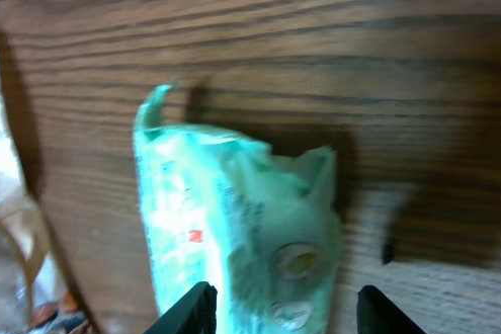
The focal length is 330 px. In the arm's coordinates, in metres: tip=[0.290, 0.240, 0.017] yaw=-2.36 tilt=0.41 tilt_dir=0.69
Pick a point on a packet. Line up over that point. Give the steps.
Packet: pixel (32, 329)
Spot straight below the gripper: (323, 253)
Offset right in the picture ~ -0.164 m
Offset up in the picture ~ -0.083 m
Picture right, in the arm's axes = (cos(yaw), sin(yaw)) = (cos(-2.36), sin(-2.36)) = (-0.710, -0.704)
Picture up, in the arm's axes = (-sin(yaw), cos(yaw)) = (0.704, -0.710)
Move = offset right * picture right + offset up * picture up = -0.164 * (-0.710, -0.704) + (-0.083) * (0.704, -0.710) = (0.058, 0.174) m
Target = tip + move = (0.290, 0.240) + (0.058, 0.174) = (0.348, 0.414) m
Length of the move = sqrt(0.058**2 + 0.174**2) = 0.183 m
Lined up before the move (within 0.02 m)? 0.183 >= 0.02, so no
